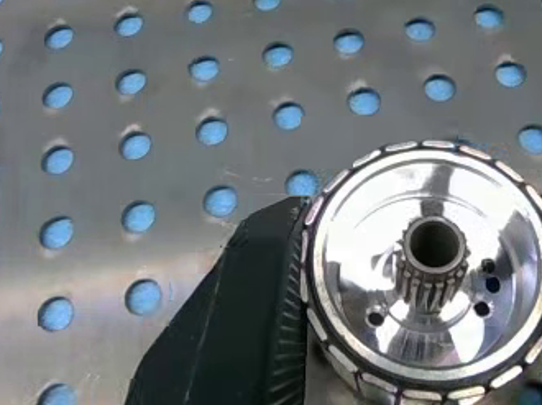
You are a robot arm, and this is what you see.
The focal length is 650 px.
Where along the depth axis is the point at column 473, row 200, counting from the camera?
The camera is 0.089 m from the point at column 473, row 200.

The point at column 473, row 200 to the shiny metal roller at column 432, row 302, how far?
Close to 0.016 m.

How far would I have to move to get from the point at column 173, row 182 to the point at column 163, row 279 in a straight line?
approx 0.020 m

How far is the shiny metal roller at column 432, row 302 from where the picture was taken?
It's roughly 0.085 m from the lens.

